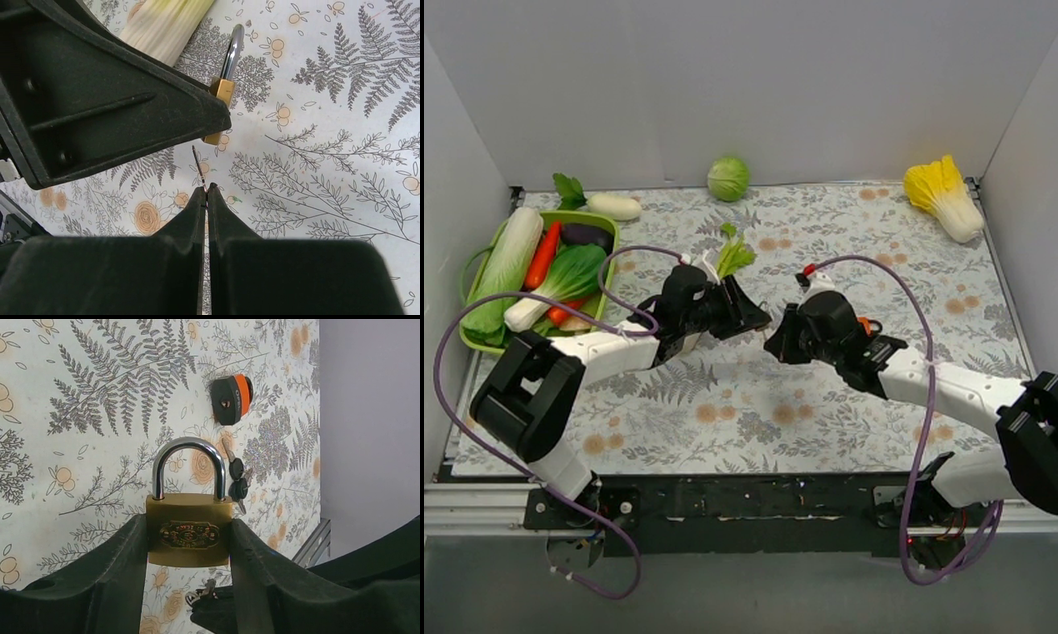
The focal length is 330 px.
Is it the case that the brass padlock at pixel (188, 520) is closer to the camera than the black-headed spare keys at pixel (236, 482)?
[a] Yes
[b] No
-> [a] Yes
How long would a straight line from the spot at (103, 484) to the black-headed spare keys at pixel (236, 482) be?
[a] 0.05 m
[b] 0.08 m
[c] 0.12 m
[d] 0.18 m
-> [d] 0.18 m
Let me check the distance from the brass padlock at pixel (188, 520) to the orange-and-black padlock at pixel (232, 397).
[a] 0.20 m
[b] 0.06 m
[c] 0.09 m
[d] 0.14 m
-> [a] 0.20 m
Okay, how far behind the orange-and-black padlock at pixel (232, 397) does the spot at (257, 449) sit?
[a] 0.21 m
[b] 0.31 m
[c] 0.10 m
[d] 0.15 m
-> [c] 0.10 m
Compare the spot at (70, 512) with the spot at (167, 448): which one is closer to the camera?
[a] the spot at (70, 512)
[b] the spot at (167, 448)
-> [b] the spot at (167, 448)
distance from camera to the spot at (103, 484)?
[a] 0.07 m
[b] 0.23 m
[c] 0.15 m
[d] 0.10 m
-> [b] 0.23 m
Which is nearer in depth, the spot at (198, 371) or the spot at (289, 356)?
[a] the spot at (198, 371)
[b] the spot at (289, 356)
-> [a] the spot at (198, 371)
